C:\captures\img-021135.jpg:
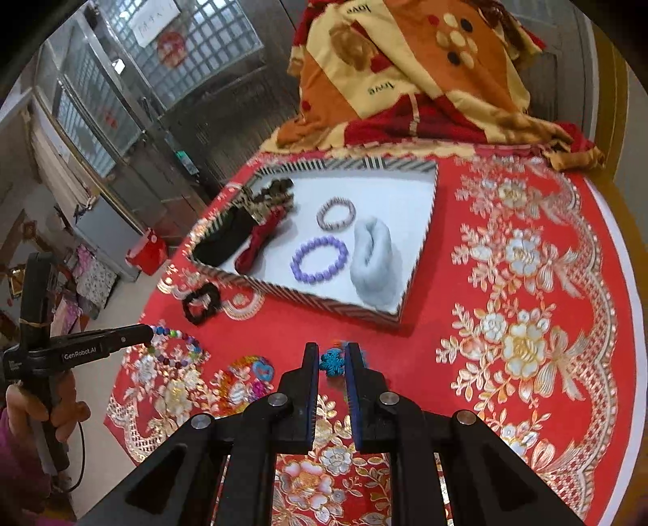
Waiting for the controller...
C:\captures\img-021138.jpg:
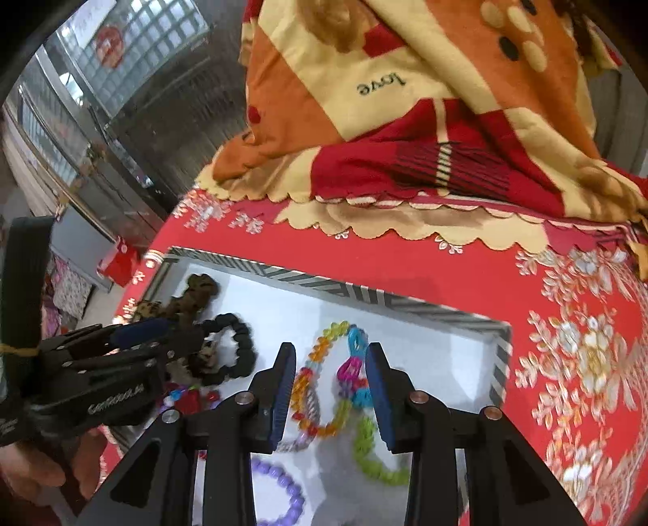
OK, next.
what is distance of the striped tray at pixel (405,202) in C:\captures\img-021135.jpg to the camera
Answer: I'd estimate 30.3cm.
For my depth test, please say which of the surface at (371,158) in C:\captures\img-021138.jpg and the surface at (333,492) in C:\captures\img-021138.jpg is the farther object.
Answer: The surface at (371,158) in C:\captures\img-021138.jpg is further.
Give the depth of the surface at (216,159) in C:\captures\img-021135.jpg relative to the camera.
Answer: Close to 100.5cm.
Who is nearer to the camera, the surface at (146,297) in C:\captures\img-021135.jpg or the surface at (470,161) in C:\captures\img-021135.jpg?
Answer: The closer one is the surface at (470,161) in C:\captures\img-021135.jpg.
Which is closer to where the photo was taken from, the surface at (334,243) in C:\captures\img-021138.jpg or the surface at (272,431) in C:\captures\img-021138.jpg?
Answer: The surface at (272,431) in C:\captures\img-021138.jpg, by the look of it.
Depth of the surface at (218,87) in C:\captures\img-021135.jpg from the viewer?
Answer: The surface at (218,87) in C:\captures\img-021135.jpg sits about 63.5cm away.
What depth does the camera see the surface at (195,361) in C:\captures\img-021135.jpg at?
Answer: About 28.1cm.
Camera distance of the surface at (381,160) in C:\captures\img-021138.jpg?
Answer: Roughly 22.3cm.
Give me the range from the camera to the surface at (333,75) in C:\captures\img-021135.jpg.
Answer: About 40.7cm from the camera.
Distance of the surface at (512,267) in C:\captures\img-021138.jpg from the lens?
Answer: Close to 16.5cm.
